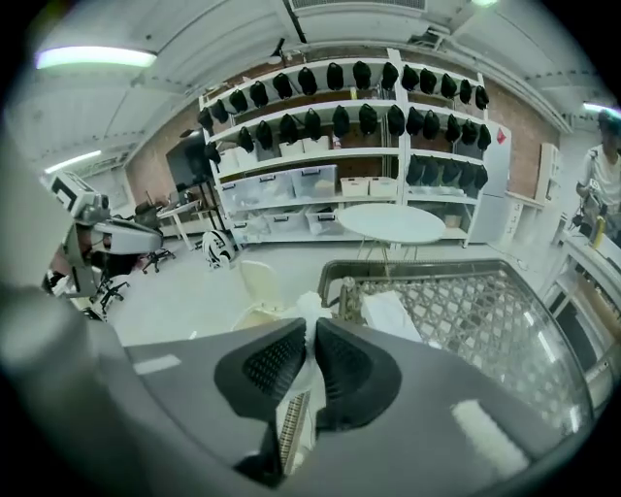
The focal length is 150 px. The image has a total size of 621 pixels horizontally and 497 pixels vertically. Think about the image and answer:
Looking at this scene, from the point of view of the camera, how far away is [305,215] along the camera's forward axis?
1563 millimetres

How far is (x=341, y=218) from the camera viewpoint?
658 millimetres

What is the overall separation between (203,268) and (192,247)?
38.61 inches

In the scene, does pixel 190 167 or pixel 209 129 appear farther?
pixel 190 167

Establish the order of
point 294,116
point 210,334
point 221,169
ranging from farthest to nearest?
point 221,169
point 294,116
point 210,334

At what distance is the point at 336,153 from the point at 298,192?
1.650 feet

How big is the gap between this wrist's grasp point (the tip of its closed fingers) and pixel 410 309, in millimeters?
275

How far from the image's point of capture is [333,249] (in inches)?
66.11

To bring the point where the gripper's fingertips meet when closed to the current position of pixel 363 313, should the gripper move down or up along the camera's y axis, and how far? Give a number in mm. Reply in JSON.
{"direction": "down", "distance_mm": 68}

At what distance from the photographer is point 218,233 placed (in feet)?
5.20

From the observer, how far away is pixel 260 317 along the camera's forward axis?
59.2 centimetres

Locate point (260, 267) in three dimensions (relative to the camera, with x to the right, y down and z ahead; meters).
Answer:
(-0.183, 0.072, 0.491)

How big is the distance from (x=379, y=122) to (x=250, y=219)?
6.267ft

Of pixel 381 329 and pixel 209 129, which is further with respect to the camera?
pixel 209 129

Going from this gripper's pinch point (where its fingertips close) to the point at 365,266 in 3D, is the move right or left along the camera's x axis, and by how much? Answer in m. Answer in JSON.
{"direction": "right", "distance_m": 0.149}

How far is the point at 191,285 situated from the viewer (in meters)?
1.38

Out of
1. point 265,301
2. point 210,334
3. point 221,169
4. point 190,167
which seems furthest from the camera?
point 190,167

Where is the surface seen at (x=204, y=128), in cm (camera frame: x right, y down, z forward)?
(-119.1, -129.6, 111.8)

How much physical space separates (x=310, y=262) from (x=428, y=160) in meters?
1.51

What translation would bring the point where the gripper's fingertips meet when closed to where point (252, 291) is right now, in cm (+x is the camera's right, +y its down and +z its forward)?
(-24.7, 13.6, 47.2)

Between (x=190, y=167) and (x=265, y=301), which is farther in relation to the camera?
(x=190, y=167)

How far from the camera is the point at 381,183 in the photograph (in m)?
1.16

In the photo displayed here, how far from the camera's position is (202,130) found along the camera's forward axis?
4.224 feet

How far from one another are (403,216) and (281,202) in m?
1.19

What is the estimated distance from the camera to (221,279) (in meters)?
1.44

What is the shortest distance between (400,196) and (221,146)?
2.15 m

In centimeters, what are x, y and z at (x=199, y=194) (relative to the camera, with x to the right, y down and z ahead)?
(-210.3, -96.8, 223.3)
